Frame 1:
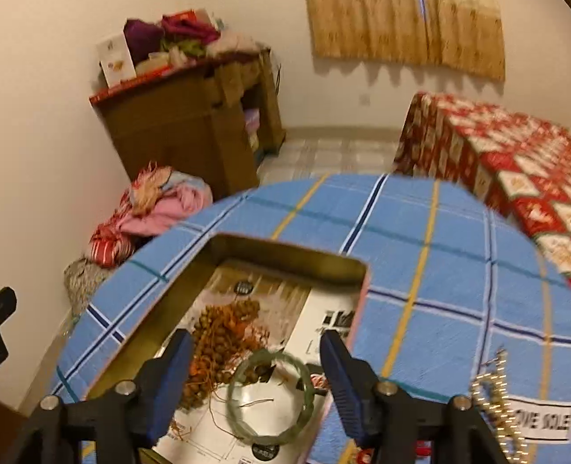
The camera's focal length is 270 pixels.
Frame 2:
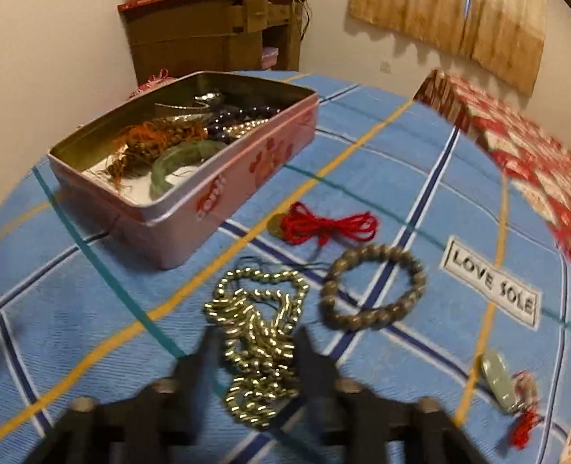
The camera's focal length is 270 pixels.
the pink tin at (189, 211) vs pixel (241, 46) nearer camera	the pink tin at (189, 211)
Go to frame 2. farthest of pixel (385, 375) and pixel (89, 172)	pixel (89, 172)
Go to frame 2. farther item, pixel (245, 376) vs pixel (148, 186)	pixel (148, 186)
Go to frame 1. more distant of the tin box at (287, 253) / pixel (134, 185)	pixel (134, 185)
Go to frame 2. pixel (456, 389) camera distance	10 cm
